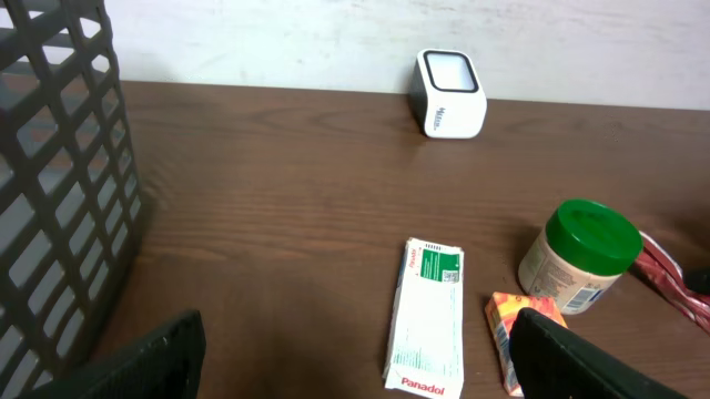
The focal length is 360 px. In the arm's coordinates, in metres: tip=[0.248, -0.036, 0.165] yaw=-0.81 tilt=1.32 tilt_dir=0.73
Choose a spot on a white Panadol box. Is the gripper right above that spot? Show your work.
White Panadol box: pixel (425, 353)
Where the gripper would land: below the image
Error right in the image ≈ 0.069 m
Error up in the image ≈ 0.074 m
Image right, in the arm's axes = (cos(yaw), sin(yaw)) = (cos(-0.81), sin(-0.81)) = (0.689, -0.724)
Image up, in the arm's axes = (-sin(yaw), cos(yaw)) = (0.724, 0.689)
Move = error right × image right + error up × image up = 0.069 × (0.689, -0.724) + 0.074 × (0.724, 0.689) = (0.101, 0.001) m
Target = tip + move = (0.248, -0.036) + (0.101, 0.001) = (0.349, -0.035) m
Distance to move = √(0.101² + 0.001²) = 0.101 m
Lined up (within 0.02 m)? 0.101 ≥ 0.02, so no
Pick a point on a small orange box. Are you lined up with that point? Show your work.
Small orange box: pixel (506, 304)
Where the gripper would land: below the image
Error right in the image ≈ 0.139 m
Error up in the image ≈ 0.115 m
Image right, in the arm's axes = (cos(yaw), sin(yaw)) = (cos(-0.81), sin(-0.81)) = (0.689, -0.724)
Image up, in the arm's axes = (-sin(yaw), cos(yaw)) = (0.724, 0.689)
Move = error right × image right + error up × image up = 0.139 × (0.689, -0.724) + 0.115 × (0.724, 0.689) = (0.179, -0.021) m
Target = tip + move = (0.248, -0.036) + (0.179, -0.021) = (0.427, -0.057) m
Distance to move = √(0.179² + (-0.021)²) = 0.180 m
Lined up (within 0.02 m)? 0.180 ≥ 0.02, so no
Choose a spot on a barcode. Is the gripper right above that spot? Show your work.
Barcode: pixel (585, 294)
Where the gripper would land: below the image
Error right in the image ≈ 0.204 m
Error up in the image ≈ 0.122 m
Image right, in the arm's axes = (cos(yaw), sin(yaw)) = (cos(-0.81), sin(-0.81)) = (0.689, -0.724)
Image up, in the arm's axes = (-sin(yaw), cos(yaw)) = (0.724, 0.689)
Move = error right × image right + error up × image up = 0.204 × (0.689, -0.724) + 0.122 × (0.724, 0.689) = (0.229, -0.064) m
Target = tip + move = (0.248, -0.036) + (0.229, -0.064) = (0.477, -0.100) m
Distance to move = √(0.229² + (-0.064)²) = 0.238 m
Lined up (within 0.02 m)? 0.238 ≥ 0.02, so no
